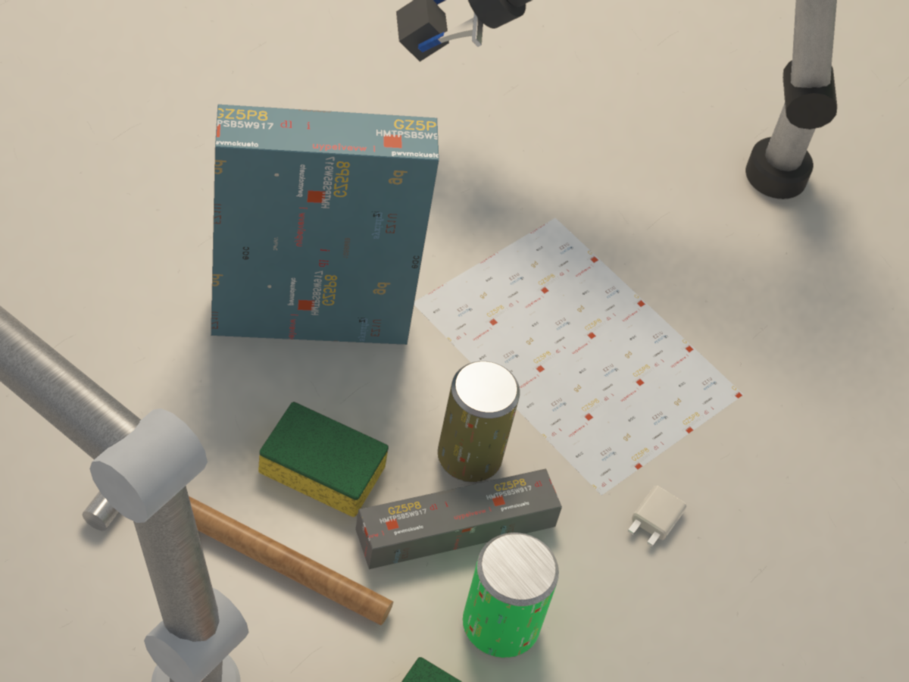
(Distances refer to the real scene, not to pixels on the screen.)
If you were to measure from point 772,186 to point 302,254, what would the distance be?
599mm

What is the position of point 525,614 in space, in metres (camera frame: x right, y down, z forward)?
(0.063, 0.244, 1.556)

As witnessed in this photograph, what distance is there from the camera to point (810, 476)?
70.56 inches

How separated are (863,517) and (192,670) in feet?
2.357

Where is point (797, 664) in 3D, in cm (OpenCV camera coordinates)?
(32.5, 30.7, 165.9)

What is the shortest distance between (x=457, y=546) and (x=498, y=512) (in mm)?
53

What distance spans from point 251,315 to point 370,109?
1.190 feet

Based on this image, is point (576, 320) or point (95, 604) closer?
point (95, 604)

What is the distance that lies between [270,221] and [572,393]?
37.4 centimetres

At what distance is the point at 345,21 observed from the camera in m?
2.107

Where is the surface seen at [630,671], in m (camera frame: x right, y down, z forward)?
(0.164, 0.308, 1.634)

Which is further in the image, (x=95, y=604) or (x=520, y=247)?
(x=520, y=247)

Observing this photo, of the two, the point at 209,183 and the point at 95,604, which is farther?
the point at 209,183

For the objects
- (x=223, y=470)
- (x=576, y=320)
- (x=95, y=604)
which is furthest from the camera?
(x=576, y=320)

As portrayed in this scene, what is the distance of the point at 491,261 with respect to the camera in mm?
1910

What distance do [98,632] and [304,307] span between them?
38.9cm

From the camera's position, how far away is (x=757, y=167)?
2.003m

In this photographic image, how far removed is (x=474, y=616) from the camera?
1.593 metres

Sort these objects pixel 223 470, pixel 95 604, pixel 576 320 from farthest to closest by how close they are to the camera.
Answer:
pixel 576 320 > pixel 223 470 > pixel 95 604

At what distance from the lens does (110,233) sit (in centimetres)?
186.8

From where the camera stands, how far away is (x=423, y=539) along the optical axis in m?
1.648

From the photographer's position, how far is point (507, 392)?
165.6cm

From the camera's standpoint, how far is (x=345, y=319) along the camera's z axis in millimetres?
1789
